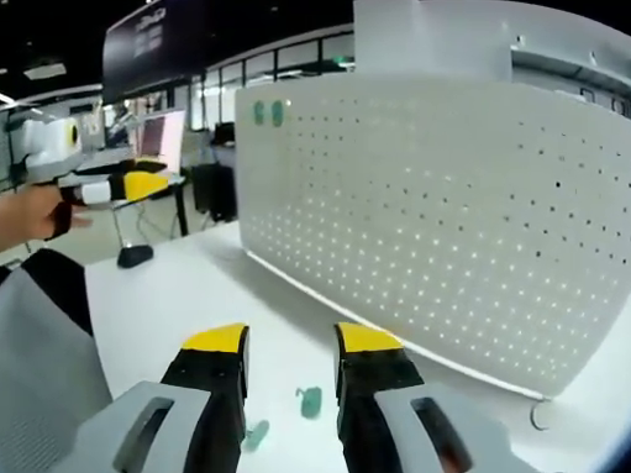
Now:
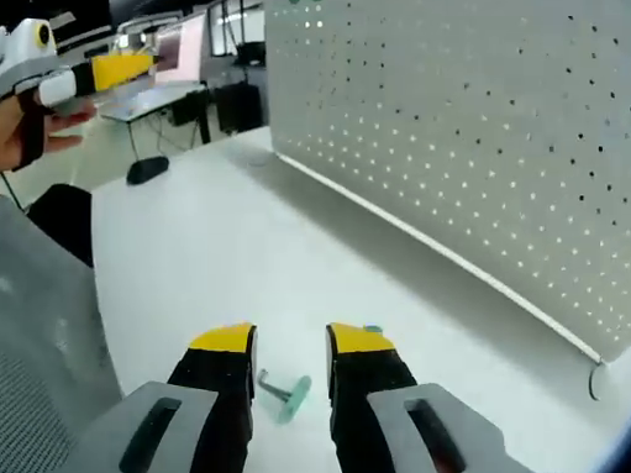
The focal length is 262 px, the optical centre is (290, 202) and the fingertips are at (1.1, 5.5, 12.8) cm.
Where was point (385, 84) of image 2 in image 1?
[344, 195]
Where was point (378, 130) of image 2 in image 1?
[335, 234]
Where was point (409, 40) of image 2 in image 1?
[367, 156]
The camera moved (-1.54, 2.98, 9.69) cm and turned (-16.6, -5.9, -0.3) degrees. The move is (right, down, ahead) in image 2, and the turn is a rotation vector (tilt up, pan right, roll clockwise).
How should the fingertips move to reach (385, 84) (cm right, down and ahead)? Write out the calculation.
In image 1: (344, 195)
Lens distortion: too large to triangulate
Depth ≈ 26.8 cm
Right of the camera ≈ 11.0 cm
Down from the camera ≈ -13.7 cm
Offset = (right, down, depth) - fingertips = (11.0, -13.7, 26.8) - (1.1, 5.5, 12.8) = (9.9, -19.2, 14.0) cm
Between the fingers? no
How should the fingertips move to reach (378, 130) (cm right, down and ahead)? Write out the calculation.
In image 1: (335, 234)
Lens distortion: too large to triangulate
Depth ≈ 30.5 cm
Right of the camera ≈ 10.9 cm
Down from the camera ≈ -9.0 cm
Offset = (right, down, depth) - fingertips = (10.9, -9.0, 30.5) - (1.1, 5.5, 12.8) = (9.8, -14.5, 17.7) cm
Between the fingers? no
